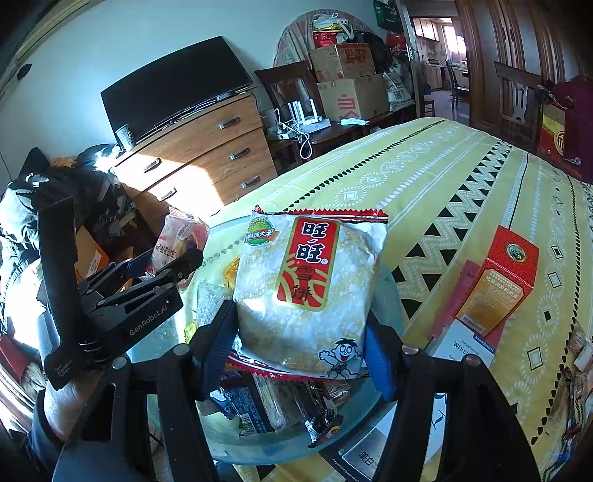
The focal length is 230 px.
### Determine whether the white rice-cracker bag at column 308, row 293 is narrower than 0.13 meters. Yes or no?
yes

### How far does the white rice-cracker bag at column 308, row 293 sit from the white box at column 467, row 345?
approximately 17.5 centimeters

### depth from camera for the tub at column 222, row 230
approximately 37.4 centimeters

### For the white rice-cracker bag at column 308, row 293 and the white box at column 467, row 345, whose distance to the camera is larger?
the white box

